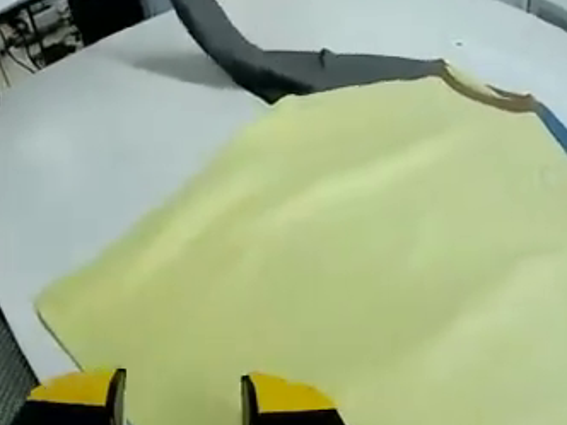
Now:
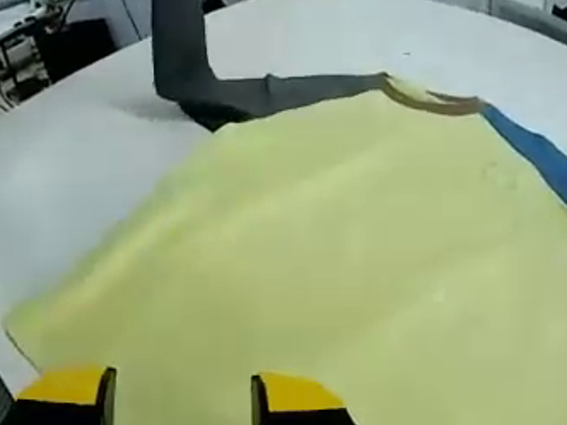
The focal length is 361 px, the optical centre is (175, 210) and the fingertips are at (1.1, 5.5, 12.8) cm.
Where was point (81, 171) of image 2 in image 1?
[120, 137]
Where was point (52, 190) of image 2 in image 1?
[87, 156]
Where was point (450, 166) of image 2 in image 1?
[509, 164]
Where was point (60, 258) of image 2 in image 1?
[98, 232]
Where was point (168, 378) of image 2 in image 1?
[203, 369]
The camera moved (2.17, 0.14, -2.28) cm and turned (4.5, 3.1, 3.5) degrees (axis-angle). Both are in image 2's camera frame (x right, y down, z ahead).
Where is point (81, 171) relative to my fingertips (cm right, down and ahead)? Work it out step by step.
Same point in image 1: (120, 137)
Lens distortion: too large to triangulate
Estimated depth ~ 34.1 cm
Right of the camera ~ -9.1 cm
Down from the camera ~ -3.8 cm
Offset = (right, down, depth) - fingertips = (-9.1, -3.8, 34.1) - (1.1, 5.5, 12.8) = (-10.2, -9.3, 21.3) cm
Between the fingers? no
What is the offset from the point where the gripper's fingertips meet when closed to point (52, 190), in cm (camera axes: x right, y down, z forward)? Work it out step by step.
Same point in image 1: (87, 156)
Lens distortion: too large to triangulate
Estimated depth ~ 32.8 cm
Right of the camera ~ -11.7 cm
Down from the camera ~ -1.9 cm
Offset = (right, down, depth) - fingertips = (-11.7, -1.9, 32.8) - (1.1, 5.5, 12.8) = (-12.8, -7.4, 20.0) cm
Between the fingers? no
